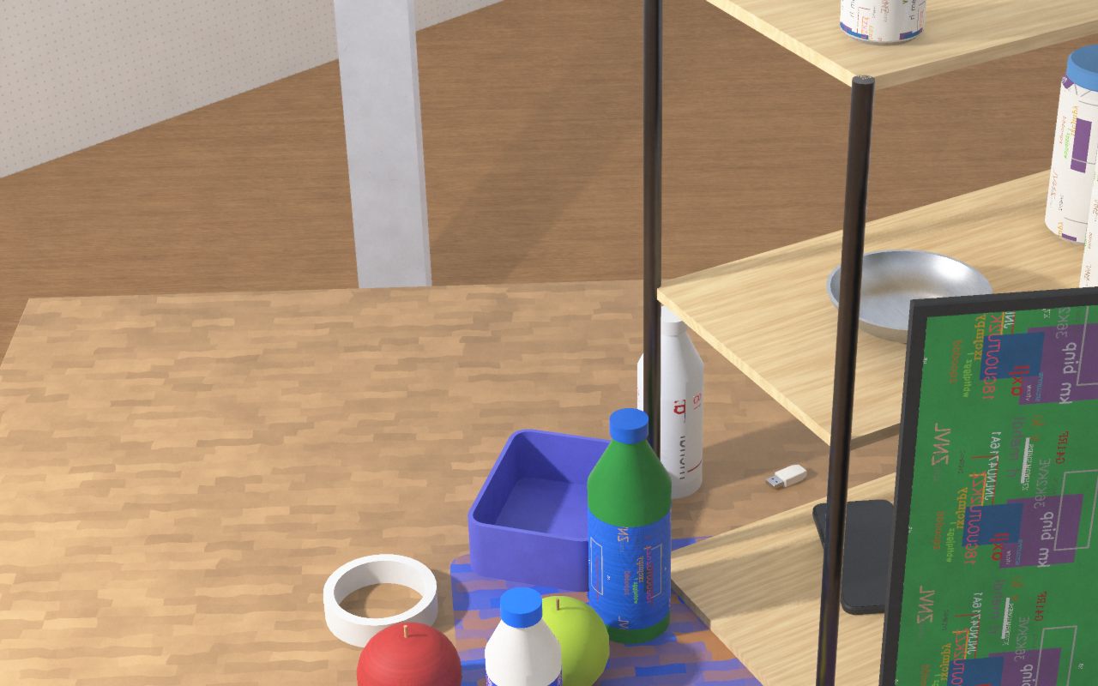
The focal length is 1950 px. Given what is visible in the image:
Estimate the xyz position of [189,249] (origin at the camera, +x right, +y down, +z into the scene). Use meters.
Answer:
(-0.640, -0.165, 3.461)

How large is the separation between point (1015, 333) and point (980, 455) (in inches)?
3.55

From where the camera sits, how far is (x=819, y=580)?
162.0cm

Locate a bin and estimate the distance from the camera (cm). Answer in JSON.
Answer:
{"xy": [539, 502], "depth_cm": 173.5}

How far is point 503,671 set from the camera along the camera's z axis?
4.549 feet

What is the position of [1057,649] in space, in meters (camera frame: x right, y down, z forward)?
(0.346, 0.209, 1.327)

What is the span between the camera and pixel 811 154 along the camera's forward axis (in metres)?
3.725

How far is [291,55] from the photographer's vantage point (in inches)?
161.15

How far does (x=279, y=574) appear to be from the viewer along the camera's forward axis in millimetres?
1661

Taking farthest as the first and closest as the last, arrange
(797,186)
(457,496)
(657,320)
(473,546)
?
(797,186) → (457,496) → (473,546) → (657,320)

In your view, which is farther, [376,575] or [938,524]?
[376,575]

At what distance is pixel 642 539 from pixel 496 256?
192.5 centimetres

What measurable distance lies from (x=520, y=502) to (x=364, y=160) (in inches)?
50.38

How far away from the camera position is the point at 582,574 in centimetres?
162.0

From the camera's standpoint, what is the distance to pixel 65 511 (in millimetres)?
1746

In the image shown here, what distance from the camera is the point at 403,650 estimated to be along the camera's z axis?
146.0 cm

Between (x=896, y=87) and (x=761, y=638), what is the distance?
2594mm

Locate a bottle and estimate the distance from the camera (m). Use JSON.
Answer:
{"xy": [522, 644], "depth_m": 1.381}

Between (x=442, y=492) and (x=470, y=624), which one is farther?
(x=442, y=492)
